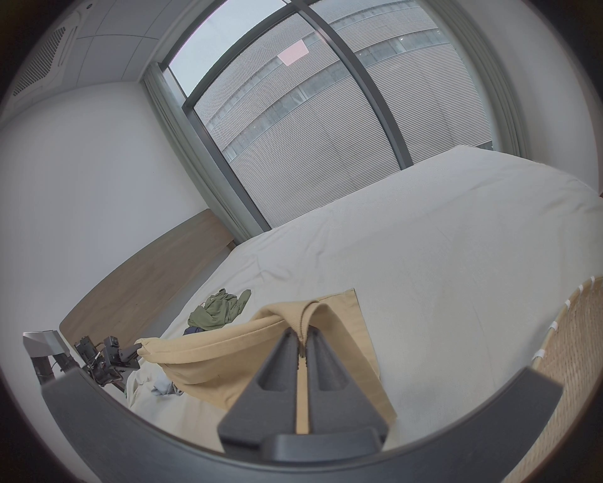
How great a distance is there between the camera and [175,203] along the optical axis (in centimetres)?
118.6

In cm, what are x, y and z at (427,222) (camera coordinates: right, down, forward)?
(34.1, -5.1, 36.5)

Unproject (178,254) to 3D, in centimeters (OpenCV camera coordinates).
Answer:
(-91.7, 9.7, 104.4)

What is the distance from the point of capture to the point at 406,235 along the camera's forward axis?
0.381 metres

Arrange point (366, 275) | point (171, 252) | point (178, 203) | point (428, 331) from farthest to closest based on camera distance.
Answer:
point (178, 203), point (171, 252), point (366, 275), point (428, 331)

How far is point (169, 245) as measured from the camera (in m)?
1.014

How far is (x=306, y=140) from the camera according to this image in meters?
1.210

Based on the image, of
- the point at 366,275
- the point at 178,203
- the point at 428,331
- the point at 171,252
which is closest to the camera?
the point at 428,331

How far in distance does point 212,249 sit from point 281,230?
657 millimetres

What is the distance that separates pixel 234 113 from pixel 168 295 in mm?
1623

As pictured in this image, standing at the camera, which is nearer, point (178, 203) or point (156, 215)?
point (156, 215)

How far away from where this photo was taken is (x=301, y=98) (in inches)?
40.70

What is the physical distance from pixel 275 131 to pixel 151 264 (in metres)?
1.417

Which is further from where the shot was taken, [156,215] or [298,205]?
[298,205]

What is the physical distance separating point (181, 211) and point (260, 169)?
817 millimetres

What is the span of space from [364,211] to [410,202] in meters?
0.195

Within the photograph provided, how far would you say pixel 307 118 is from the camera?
1.112m

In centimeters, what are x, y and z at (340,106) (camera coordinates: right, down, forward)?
(30.7, -103.1, 100.2)

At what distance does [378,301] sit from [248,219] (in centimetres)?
140.1

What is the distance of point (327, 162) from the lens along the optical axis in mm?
1261

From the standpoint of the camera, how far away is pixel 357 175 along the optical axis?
1.247m

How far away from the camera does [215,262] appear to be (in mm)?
1296

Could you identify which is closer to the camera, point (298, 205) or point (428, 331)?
point (428, 331)
